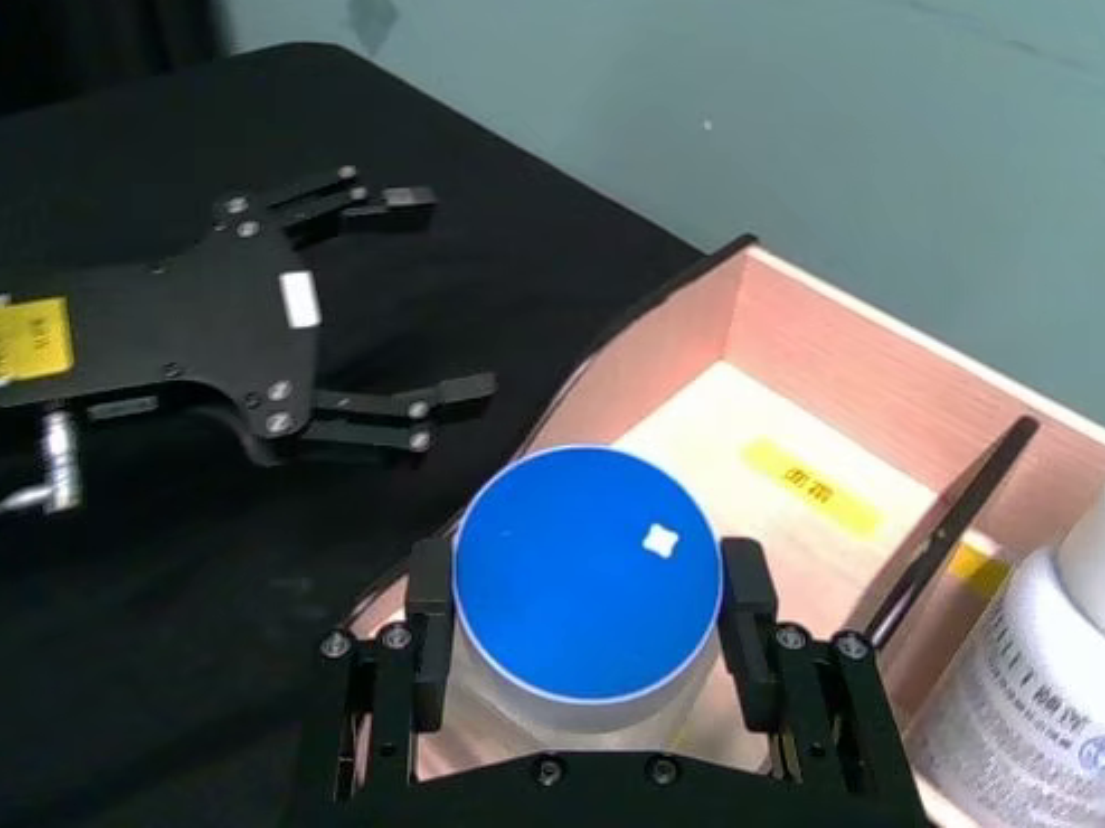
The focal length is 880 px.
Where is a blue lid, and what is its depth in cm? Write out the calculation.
Position in the image: (584, 553)
Edge pixels: (455, 572), (719, 572)
Apparent span = 719 - 455 = 264 px
Actual span ≈ 4.6 cm
Depth = focal length × actual span / apparent span = 880 × 4.6 / 264 = 15.3 cm
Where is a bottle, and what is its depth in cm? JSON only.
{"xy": [1101, 665], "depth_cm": 16.8}
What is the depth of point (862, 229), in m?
0.474
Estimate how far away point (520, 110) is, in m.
0.640
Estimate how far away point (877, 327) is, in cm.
29.0
